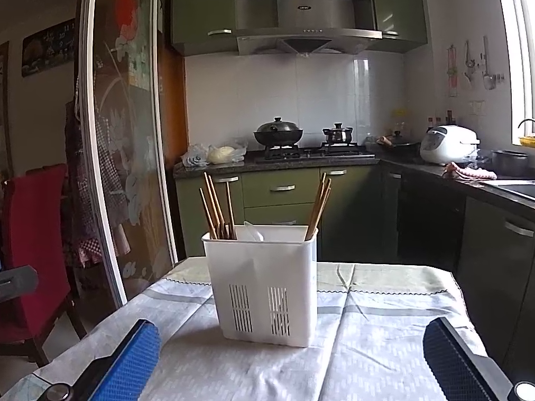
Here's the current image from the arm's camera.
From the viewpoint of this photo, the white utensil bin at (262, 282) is 40.9 cm away.
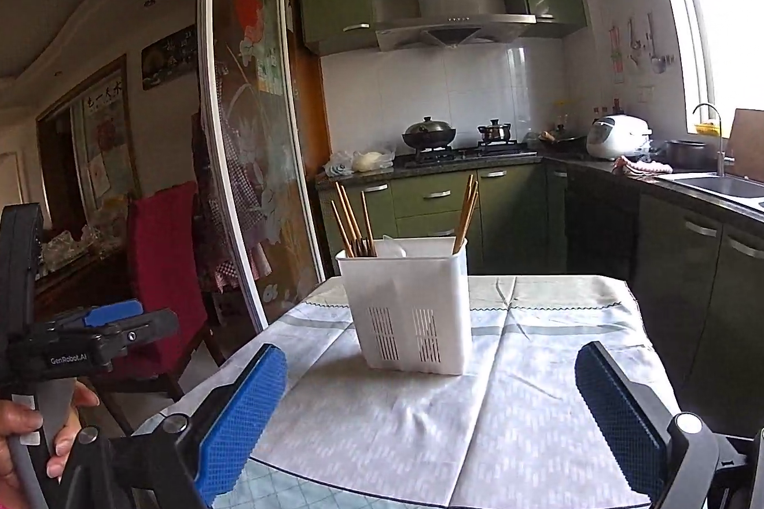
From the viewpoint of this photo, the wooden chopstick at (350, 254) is 42.7 cm away.
